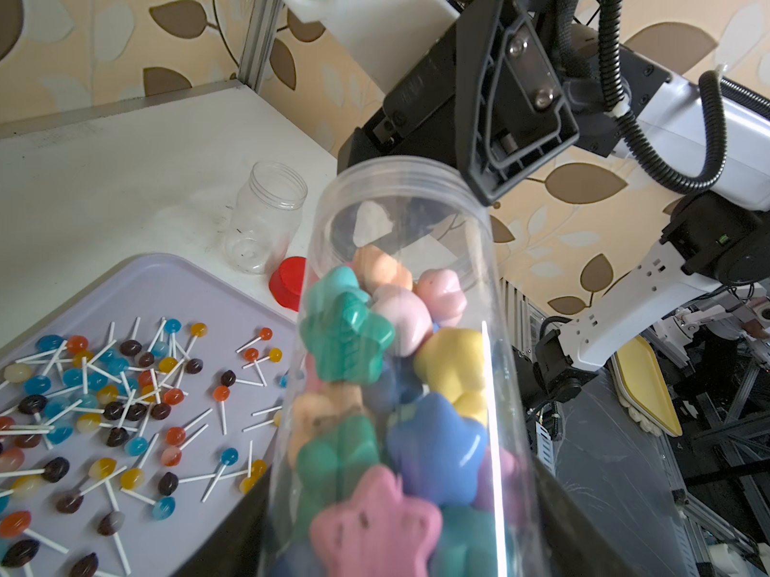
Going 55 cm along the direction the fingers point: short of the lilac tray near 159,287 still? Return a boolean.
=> false
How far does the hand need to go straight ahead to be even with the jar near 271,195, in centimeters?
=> around 29.7 cm
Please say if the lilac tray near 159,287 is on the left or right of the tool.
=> left
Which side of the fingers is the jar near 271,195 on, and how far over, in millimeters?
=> left by 152 mm
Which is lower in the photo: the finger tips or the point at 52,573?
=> the point at 52,573
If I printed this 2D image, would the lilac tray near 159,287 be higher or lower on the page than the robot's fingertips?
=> higher
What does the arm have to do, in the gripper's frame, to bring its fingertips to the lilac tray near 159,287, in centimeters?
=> left by 27.4 cm, down by 7.0 cm, forward by 25.2 cm
